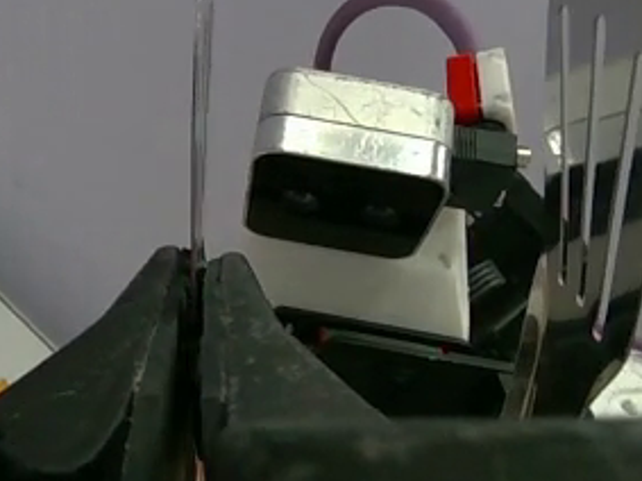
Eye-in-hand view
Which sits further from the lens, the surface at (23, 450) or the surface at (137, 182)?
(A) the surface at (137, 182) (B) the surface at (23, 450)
(A) the surface at (137, 182)
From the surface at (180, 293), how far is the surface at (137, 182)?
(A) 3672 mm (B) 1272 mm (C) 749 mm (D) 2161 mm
(C) 749 mm
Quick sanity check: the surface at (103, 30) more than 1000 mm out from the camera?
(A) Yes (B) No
(B) No
